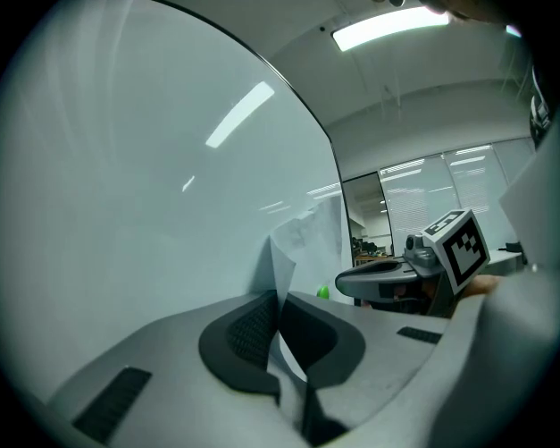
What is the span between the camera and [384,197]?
181.9cm

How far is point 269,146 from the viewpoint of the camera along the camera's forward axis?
0.455ft

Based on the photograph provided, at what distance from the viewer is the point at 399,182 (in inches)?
65.46

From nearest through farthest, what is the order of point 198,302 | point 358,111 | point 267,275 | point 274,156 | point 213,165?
point 198,302 → point 213,165 → point 267,275 → point 274,156 → point 358,111

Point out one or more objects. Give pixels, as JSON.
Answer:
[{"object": "white ceiling", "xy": [422, 73]}, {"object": "strip light", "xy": [385, 26]}]

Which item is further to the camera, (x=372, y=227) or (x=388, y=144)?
(x=372, y=227)

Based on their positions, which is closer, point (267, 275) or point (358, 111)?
point (267, 275)

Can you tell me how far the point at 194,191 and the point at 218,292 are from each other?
63mm

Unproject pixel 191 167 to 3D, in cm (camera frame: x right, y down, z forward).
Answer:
(-5.5, -3.5, 7.1)

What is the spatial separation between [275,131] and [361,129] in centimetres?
285.5

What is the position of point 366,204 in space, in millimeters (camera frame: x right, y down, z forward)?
(1621, -372, 2272)

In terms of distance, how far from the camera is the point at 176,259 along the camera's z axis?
5.9cm

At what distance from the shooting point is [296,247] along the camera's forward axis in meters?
0.146

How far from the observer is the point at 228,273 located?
0.081 meters

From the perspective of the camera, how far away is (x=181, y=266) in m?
0.060

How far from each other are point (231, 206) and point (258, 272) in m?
0.054

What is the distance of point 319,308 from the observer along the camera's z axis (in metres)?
0.073

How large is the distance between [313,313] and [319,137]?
1.328ft
